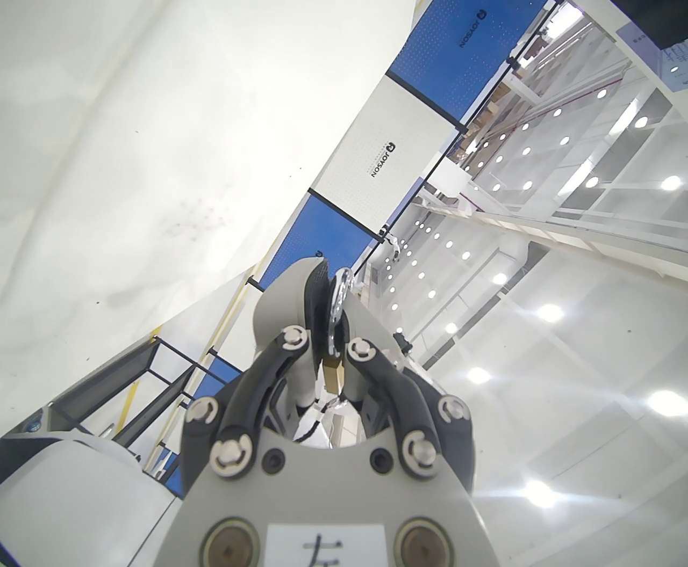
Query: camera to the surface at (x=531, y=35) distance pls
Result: 2.24 m or so.
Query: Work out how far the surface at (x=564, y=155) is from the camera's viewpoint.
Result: Roughly 8.52 m from the viewpoint.
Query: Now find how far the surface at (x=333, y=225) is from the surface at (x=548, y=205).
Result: Estimated: 9.06 m.
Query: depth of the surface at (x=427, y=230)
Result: I'd say 12.29 m.
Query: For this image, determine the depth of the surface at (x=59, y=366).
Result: 0.22 m, roughly.
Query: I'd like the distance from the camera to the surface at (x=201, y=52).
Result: It's 0.14 m away.
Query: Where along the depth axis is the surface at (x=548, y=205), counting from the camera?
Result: Looks like 8.39 m.
